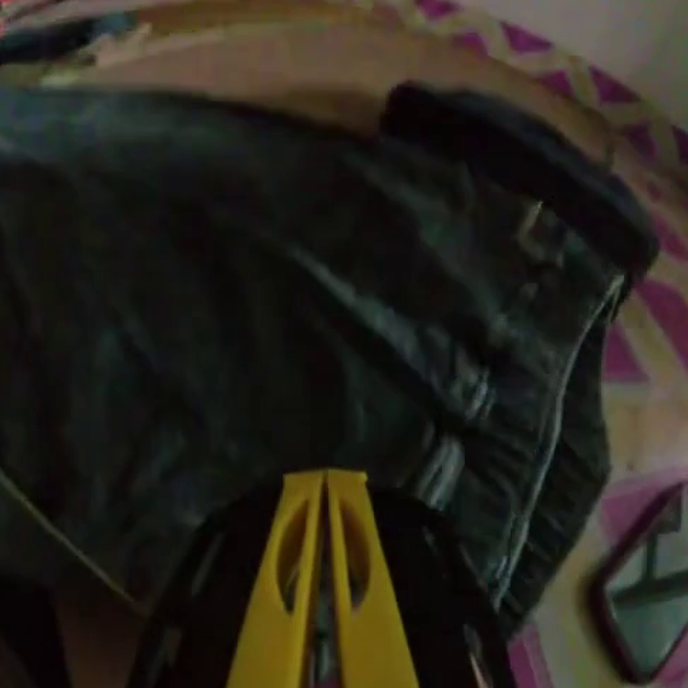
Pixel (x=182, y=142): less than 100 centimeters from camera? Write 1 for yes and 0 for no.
1
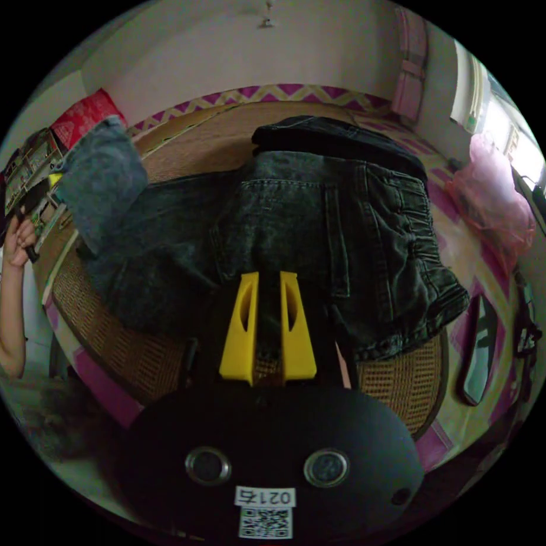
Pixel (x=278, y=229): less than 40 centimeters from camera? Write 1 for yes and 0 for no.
1
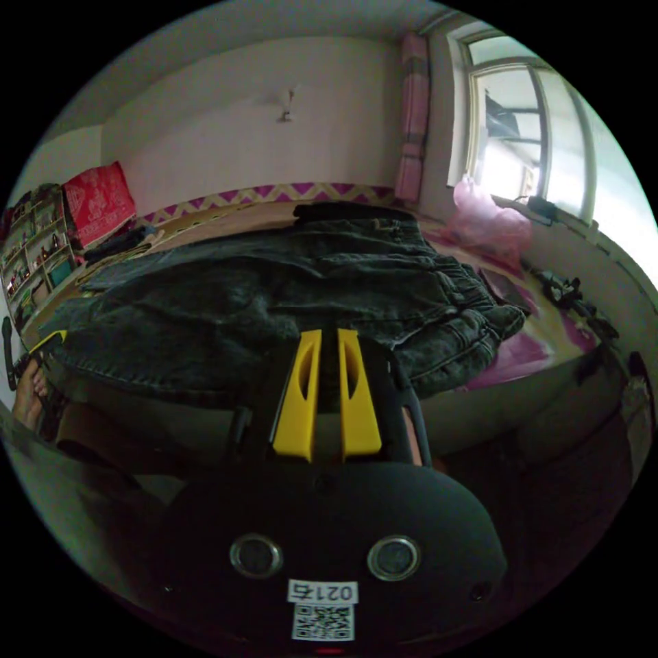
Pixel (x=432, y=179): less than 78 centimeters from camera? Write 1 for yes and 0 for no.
0
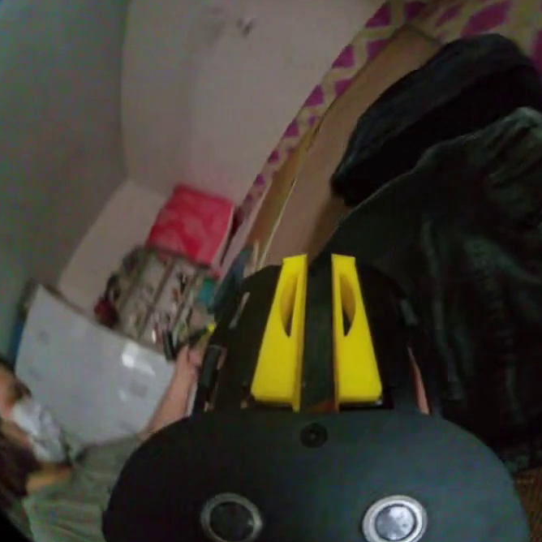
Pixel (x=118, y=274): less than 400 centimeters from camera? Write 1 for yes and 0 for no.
1
